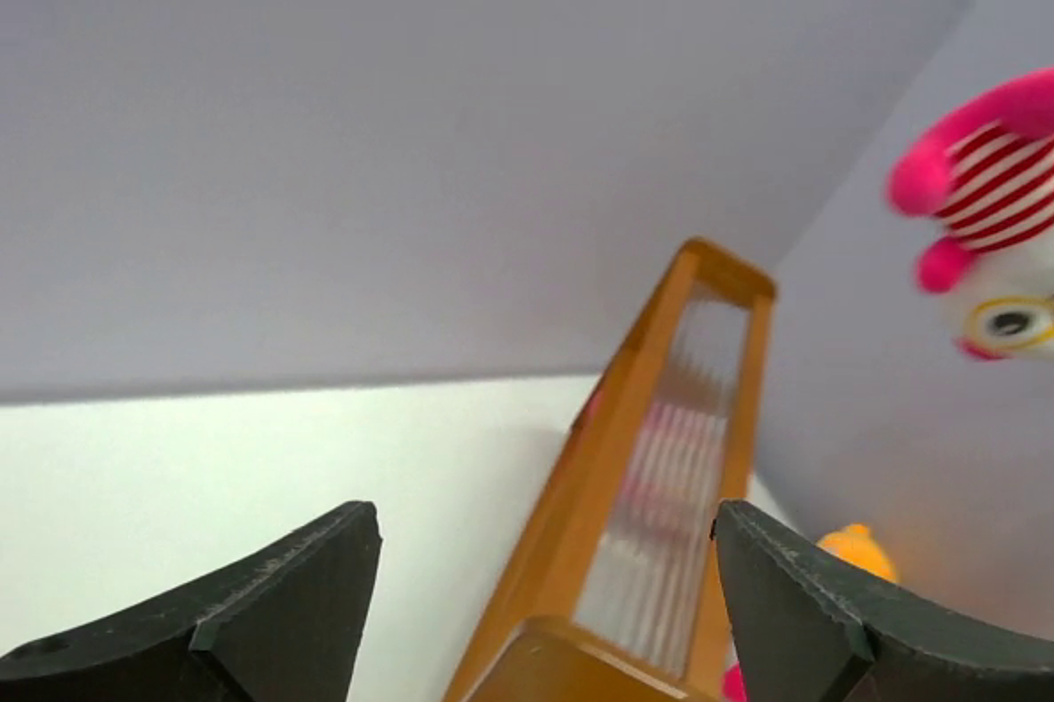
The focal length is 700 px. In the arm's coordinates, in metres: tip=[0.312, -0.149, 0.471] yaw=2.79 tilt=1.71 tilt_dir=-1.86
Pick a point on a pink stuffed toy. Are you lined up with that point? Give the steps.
Pink stuffed toy: at (1040, 223)
Where the gripper would land, going straight down: below the picture
Offset right in the picture ≈ 0.290 m
Offset up in the picture ≈ 0.290 m
Picture right, in the arm's axes = (cos(yaw), sin(yaw)) = (cos(2.79), sin(2.79)) = (-0.939, 0.344)
Picture up, in the arm's axes = (-sin(yaw), cos(yaw)) = (-0.344, -0.939)
Move = offset right · picture right + offset up · picture up = 0.290 · (-0.939, 0.344) + 0.290 · (-0.344, -0.939) = (-0.372, -0.173) m
New position = tip + move = (0.312, -0.149) + (-0.372, -0.173) = (-0.060, -0.322) m
Length of the move = √((-0.372)² + (-0.173)²) = 0.410 m
Lined up (within 0.02 m)? 0.410 ≥ 0.02, so no
